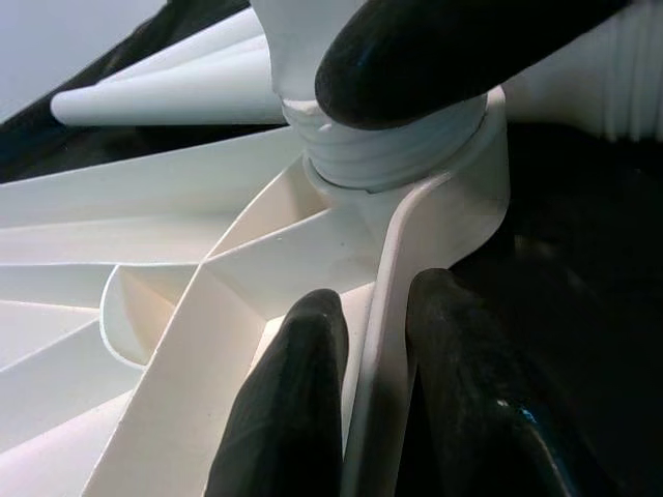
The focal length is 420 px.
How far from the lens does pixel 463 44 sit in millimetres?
74

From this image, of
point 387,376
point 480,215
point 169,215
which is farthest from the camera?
point 169,215

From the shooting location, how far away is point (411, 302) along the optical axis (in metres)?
0.09

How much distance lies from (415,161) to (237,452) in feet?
0.27

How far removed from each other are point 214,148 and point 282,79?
3.94 inches

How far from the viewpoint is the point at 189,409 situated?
0.12 m

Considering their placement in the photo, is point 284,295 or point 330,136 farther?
point 284,295

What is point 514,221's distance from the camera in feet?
0.45

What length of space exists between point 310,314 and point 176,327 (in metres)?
0.07

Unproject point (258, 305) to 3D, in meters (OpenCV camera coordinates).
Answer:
(-0.029, 0.021, 0.157)

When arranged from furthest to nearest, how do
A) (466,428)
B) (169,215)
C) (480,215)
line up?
(169,215) > (480,215) > (466,428)

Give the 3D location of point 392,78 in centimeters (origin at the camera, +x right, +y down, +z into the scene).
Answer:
(1.1, -3.2, 8.0)

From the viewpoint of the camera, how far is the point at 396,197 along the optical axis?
11.8 cm

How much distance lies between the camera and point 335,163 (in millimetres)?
117

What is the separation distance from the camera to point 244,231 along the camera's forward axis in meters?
0.16

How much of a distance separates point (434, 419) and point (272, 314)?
96 mm

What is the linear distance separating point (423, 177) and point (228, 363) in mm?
88

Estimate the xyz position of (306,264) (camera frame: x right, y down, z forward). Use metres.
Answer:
(-0.010, 0.005, 0.145)

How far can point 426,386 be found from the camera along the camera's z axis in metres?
0.08

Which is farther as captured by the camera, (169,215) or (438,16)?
(169,215)

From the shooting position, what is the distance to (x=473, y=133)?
115 mm

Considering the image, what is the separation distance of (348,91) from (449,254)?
2.45 inches

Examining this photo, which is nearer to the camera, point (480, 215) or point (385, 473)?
point (385, 473)
